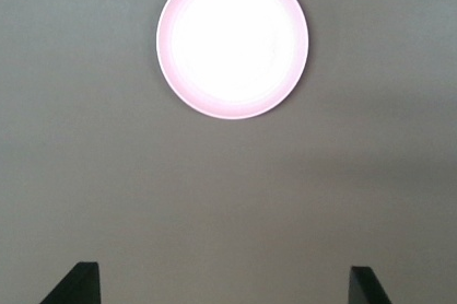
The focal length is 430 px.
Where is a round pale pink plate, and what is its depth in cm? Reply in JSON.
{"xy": [232, 37], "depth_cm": 57.1}
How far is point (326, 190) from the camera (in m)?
0.612
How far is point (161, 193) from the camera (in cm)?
62.1
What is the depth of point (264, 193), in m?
0.616
